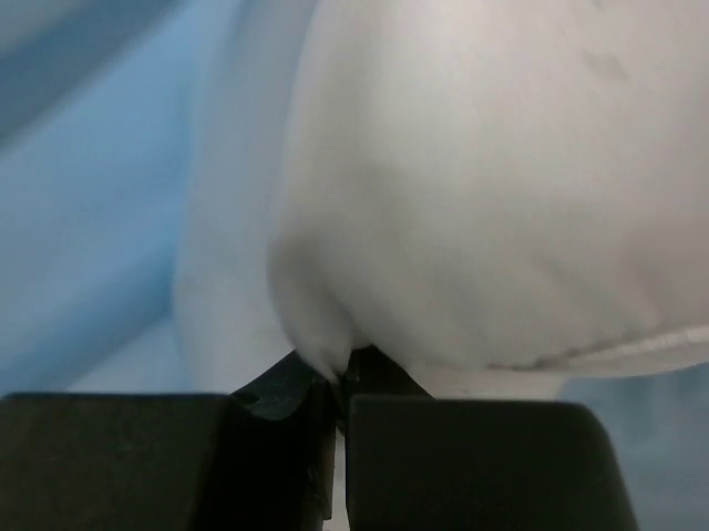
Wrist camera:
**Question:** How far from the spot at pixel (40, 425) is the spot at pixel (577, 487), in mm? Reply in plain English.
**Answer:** Roughly 39 mm in a straight line.

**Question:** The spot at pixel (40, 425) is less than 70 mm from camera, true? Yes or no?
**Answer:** Yes.

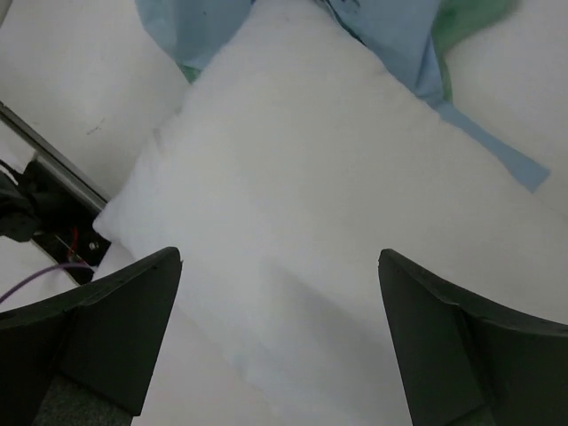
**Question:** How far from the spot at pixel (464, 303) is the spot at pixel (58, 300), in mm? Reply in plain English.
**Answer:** Roughly 102 mm in a straight line.

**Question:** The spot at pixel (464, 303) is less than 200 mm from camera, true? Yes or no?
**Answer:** Yes.

